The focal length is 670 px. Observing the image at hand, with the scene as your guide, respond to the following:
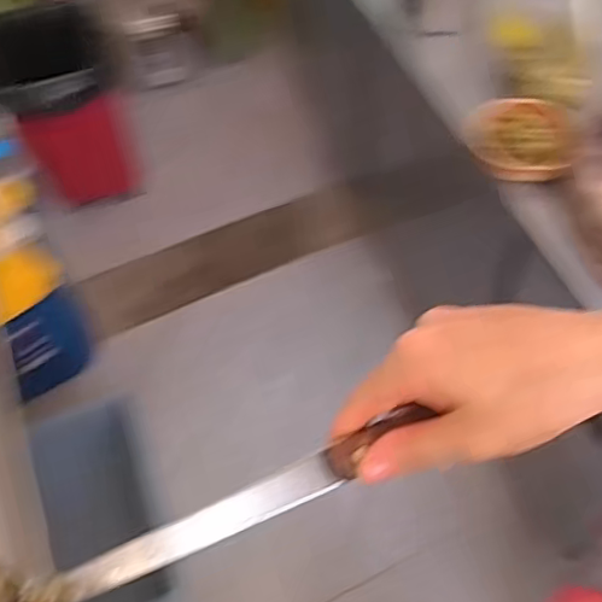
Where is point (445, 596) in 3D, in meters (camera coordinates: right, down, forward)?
(0.311, 0.632, 1.424)

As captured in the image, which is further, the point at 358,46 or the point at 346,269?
the point at 346,269

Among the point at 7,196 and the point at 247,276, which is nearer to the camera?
the point at 7,196

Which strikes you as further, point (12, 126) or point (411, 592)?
point (12, 126)

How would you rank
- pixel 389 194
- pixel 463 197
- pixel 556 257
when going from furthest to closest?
pixel 389 194 → pixel 463 197 → pixel 556 257

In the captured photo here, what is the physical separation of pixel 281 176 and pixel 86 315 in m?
0.58

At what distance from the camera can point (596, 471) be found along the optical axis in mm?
1131

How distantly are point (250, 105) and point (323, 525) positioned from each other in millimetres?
1027

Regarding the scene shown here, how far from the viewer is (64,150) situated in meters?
1.71

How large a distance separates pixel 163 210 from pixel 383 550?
100.4 cm

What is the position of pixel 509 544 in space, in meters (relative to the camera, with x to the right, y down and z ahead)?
(0.435, 0.507, 1.371)

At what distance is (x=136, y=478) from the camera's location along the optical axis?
1.64 m

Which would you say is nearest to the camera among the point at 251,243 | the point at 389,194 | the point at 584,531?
the point at 584,531

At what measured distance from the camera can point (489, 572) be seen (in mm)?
1388

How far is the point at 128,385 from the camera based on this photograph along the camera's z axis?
5.425 feet

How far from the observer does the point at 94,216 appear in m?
1.78

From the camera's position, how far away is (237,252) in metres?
1.71

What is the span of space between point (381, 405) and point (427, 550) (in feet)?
4.22

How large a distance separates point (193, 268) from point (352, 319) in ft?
1.40

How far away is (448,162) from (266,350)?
61.1 cm

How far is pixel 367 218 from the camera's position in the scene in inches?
62.85

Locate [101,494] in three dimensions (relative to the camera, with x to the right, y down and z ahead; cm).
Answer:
(-45.5, 44.7, 162.4)

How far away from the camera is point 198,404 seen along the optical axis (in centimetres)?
164.8
